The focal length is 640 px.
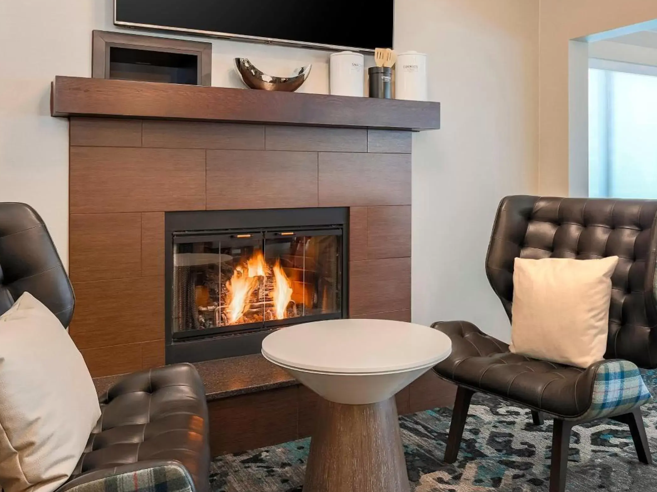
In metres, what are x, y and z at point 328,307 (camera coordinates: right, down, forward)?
(0.00, 0.31, 3.19)

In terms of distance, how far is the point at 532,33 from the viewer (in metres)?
3.68

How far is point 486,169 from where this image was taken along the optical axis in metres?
3.57

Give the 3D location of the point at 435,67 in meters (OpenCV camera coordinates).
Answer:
(0.57, -0.95, 3.35)

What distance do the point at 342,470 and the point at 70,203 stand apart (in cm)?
152

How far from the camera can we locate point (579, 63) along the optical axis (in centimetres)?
357

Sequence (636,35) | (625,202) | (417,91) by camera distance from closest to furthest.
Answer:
(625,202)
(417,91)
(636,35)

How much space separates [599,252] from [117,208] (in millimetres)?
1951

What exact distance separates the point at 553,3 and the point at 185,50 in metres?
2.17

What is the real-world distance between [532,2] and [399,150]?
4.45ft

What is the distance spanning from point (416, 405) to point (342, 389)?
4.29 feet

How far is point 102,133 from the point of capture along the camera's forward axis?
2.59 m

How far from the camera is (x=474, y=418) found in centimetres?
287

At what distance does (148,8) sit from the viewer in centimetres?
265

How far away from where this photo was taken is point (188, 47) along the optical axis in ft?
9.07

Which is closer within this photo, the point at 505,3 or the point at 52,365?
the point at 52,365

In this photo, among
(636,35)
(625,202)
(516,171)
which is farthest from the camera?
(636,35)

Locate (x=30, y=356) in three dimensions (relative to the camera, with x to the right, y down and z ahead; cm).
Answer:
(-65, 24, 147)

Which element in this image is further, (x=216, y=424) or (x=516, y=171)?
(x=516, y=171)

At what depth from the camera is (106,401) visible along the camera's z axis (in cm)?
208

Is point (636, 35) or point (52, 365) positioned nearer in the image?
point (52, 365)

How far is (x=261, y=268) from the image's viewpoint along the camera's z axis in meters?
3.04

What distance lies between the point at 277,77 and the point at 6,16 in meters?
1.06
